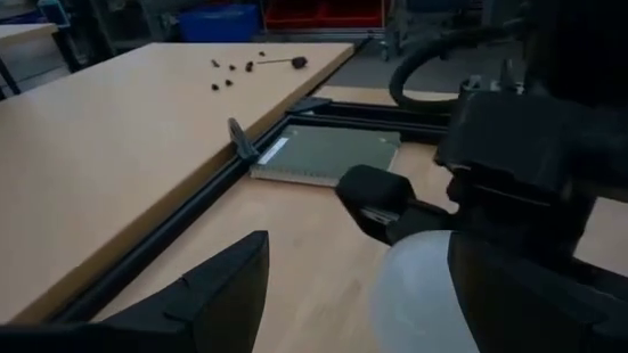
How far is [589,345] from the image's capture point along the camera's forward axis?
0.183 ft

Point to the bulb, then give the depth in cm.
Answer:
(424,305), 14.7 cm

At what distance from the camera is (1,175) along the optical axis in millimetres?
597

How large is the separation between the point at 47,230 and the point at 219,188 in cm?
21.5

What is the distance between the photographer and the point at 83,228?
1.478ft

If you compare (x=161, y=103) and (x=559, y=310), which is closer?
(x=559, y=310)

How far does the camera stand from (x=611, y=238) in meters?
0.329

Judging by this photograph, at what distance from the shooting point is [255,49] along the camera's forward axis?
1.055m

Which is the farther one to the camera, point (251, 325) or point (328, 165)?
point (328, 165)

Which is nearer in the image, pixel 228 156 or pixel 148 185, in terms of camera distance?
pixel 148 185

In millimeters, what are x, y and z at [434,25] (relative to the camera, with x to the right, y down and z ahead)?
(1148, -1432, 3481)

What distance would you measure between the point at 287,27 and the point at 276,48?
283.3cm

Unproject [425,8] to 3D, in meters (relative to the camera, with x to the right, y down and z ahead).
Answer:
(1.014, -1.522, 3.328)

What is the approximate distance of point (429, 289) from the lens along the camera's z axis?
14.9 centimetres

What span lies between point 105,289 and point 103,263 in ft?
0.255

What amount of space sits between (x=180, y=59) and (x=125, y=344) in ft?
3.729

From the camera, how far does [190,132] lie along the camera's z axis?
639mm

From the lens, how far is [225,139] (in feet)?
1.965
